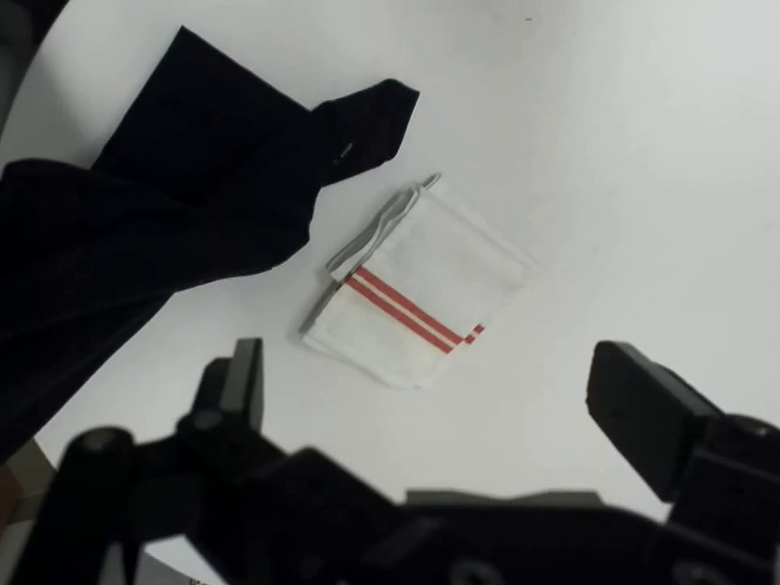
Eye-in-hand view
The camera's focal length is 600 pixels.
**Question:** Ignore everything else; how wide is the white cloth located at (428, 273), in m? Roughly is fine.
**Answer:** Best guess: 0.18 m.

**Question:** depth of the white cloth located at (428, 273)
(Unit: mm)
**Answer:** Maybe 552 mm.

